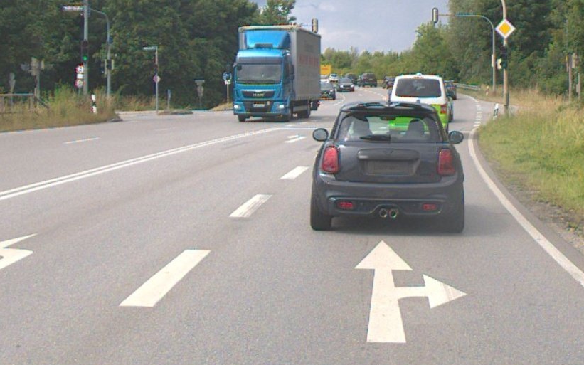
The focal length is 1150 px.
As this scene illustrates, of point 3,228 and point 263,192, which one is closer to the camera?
point 3,228

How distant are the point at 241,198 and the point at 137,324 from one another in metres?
8.70

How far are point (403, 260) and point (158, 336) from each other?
3912 millimetres

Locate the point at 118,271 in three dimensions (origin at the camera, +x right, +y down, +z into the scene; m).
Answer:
(-1.48, 0.72, 10.04)

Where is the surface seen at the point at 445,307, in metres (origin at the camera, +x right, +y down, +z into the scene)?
(1.11, 0.86, 8.34)

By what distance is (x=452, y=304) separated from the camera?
8.51 meters

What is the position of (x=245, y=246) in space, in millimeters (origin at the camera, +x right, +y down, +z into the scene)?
(-457, 598, 11433)

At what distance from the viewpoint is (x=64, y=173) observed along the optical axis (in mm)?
21000

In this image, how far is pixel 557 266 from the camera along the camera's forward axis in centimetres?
1033

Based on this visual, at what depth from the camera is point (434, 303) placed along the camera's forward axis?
8.47 m

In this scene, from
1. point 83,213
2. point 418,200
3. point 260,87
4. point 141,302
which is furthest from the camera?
point 260,87

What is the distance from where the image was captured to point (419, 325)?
25.3 ft

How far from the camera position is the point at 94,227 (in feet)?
42.7

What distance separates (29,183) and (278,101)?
31236mm

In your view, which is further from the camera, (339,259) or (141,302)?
(339,259)

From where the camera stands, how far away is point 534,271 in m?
10.1

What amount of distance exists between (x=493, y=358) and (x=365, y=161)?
17.1ft

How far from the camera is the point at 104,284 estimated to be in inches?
362

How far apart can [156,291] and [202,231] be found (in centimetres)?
373

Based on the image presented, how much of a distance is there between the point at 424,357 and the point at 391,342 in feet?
1.35

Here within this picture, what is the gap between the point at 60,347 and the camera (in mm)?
7003

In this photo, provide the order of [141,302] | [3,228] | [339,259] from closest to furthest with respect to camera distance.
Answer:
1. [141,302]
2. [339,259]
3. [3,228]

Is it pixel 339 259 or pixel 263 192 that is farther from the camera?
pixel 263 192
